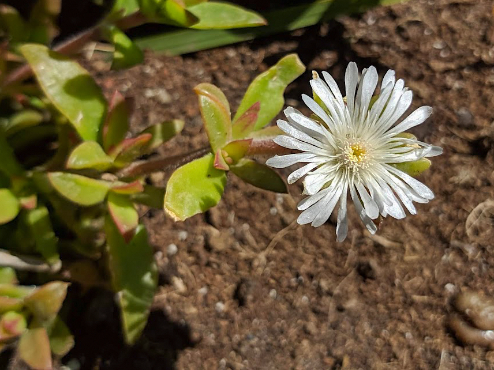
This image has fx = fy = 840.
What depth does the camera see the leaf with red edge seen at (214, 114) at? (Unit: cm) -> Roughly 9.7 cm.
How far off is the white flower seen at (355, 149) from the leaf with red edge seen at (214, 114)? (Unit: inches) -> Roughly 0.7 in.
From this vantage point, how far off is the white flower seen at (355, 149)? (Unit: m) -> Roughly 0.095 m.
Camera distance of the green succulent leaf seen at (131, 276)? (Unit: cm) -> Roughly 10.9 cm.
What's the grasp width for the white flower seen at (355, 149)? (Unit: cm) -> Roughly 1.9 cm.
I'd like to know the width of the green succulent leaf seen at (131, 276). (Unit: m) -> Roughly 0.006 m.
